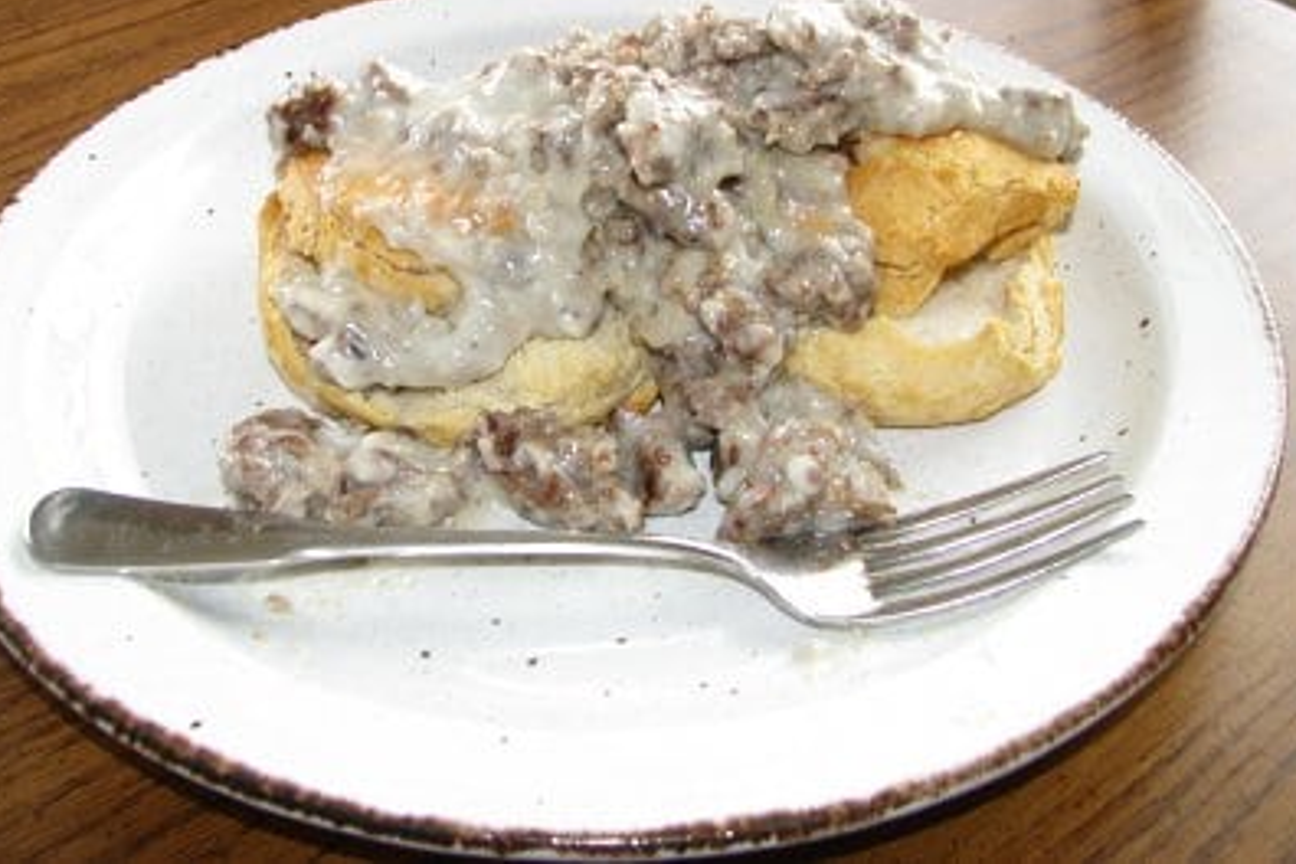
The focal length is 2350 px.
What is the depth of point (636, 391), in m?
0.44
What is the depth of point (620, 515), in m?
0.42
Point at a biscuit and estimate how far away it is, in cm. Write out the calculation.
Position in the image: (450, 407)
Edges: (260, 299), (646, 407)
Size in the image = √((646 - 260)² + (407 - 299)²) = 401 px
Actual size ≈ 7.4 cm
Distance from the camera = focal length × actual size / size in the image = 2350 × 7.4 / 401 = 43.4 cm
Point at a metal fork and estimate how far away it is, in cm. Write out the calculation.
Position in the image: (777, 571)
Edges: (31, 541), (1130, 531)
Size in the image = √((1130 - 31)² + (541 - 531)²) = 1099 px
Actual size ≈ 18.3 cm
Distance from the camera = focal length × actual size / size in the image = 2350 × 18.3 / 1099 = 39.1 cm
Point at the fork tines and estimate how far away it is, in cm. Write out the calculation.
Position in the image: (993, 538)
Edges: (868, 584), (1127, 492)
Size in the image = √((1127 - 868)² + (584 - 492)²) = 275 px
Actual size ≈ 4.6 cm
Distance from the camera = focal length × actual size / size in the image = 2350 × 4.6 / 275 = 39.3 cm
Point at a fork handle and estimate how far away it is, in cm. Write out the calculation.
Position in the image: (299, 541)
Edges: (31, 535), (738, 561)
Size in the image = √((738 - 31)² + (561 - 535)²) = 707 px
Actual size ≈ 11.5 cm
Distance from the camera = focal length × actual size / size in the image = 2350 × 11.5 / 707 = 38.2 cm
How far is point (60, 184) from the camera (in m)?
0.46
